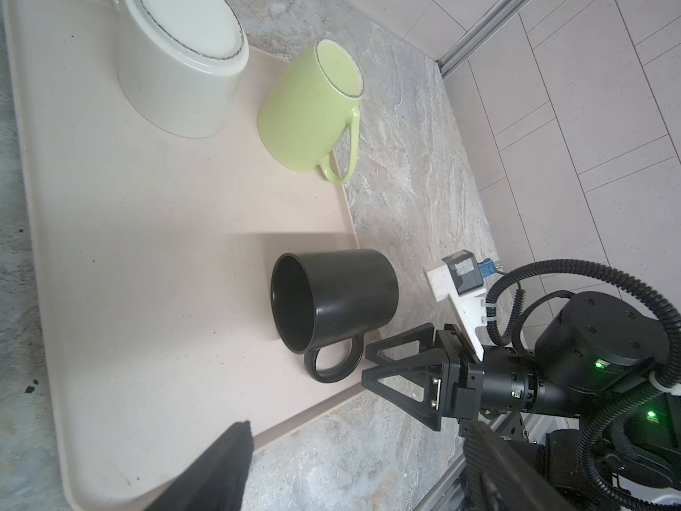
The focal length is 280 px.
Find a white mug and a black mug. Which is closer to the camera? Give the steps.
White mug: at (181, 39), depth: about 19.8 cm
Black mug: at (334, 291), depth: about 23.4 cm
Depths: 19.8 < 23.4
Answer: white mug
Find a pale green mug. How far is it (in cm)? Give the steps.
Pixel: (309, 110)
Edges: (272, 91), (359, 120)
Size in the image = sqrt((359 - 272)^2 + (120 - 91)^2) = 92 px
Physical size: about 9.3 cm
Depth = focal length * physical size / size in the image = 280 * 9.3 / 92 = 28.3 cm
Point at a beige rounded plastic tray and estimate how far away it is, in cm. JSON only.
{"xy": [167, 219], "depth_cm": 23.8}
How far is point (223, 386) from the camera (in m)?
0.23
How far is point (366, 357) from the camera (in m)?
0.32
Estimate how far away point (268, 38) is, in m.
0.36
